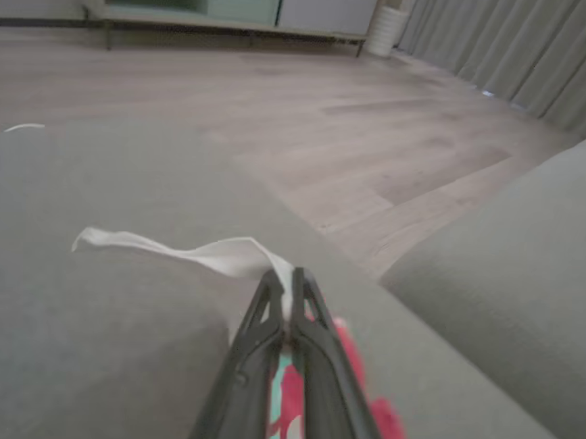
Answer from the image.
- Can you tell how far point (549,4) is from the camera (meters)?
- The camera is 2.726 meters from point (549,4).
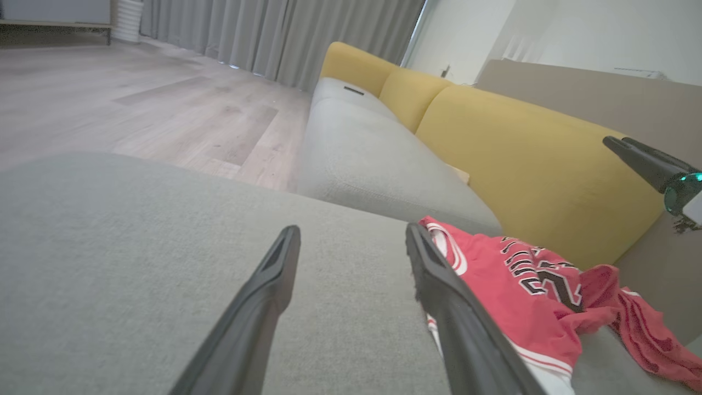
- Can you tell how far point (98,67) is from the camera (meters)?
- The camera is 1.592 meters from point (98,67).
